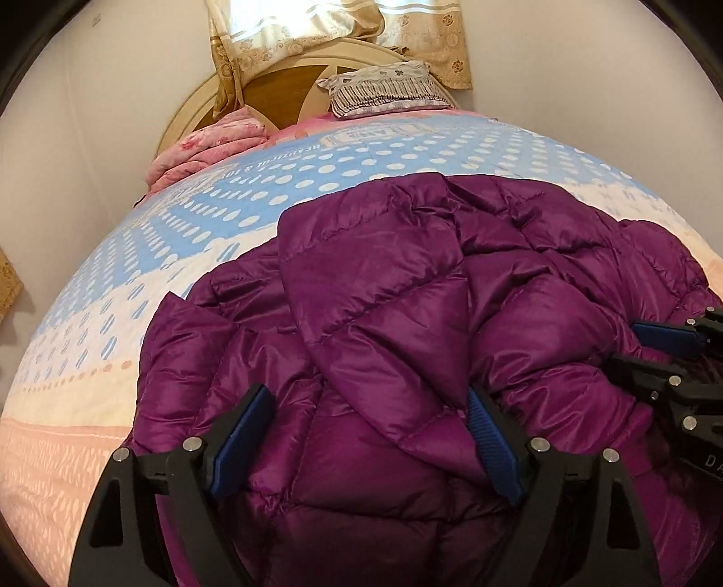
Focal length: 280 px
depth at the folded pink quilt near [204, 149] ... 84.6 centimetres
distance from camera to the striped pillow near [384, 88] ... 97.7 centimetres
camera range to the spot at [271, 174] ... 47.1 centimetres
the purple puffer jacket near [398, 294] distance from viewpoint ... 11.3 centimetres
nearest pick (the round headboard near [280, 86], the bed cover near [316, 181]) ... the bed cover
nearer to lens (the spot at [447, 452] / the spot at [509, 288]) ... the spot at [447, 452]
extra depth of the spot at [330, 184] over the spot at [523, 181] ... 19.9 centimetres
